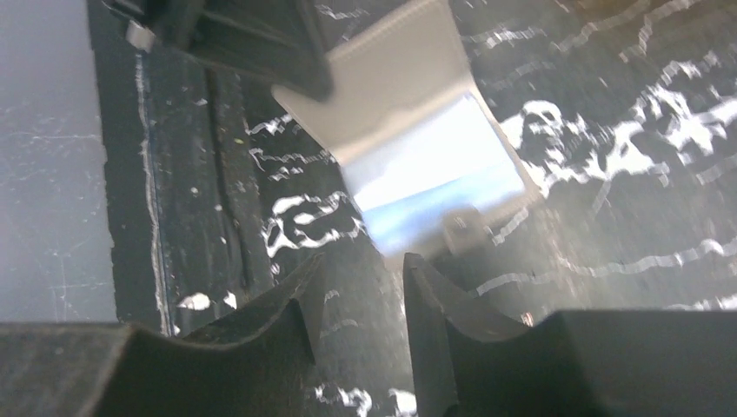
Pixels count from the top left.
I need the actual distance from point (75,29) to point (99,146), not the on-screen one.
Approx. 14 cm.
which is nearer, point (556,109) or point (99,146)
Point (556,109).
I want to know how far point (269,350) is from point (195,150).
Approx. 29 cm.
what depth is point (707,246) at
Approx. 19 cm.
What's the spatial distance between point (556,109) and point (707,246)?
Approx. 11 cm.
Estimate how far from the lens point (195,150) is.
Approx. 32 cm.
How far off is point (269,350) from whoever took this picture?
Approx. 7 cm.
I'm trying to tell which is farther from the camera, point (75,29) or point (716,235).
Point (75,29).
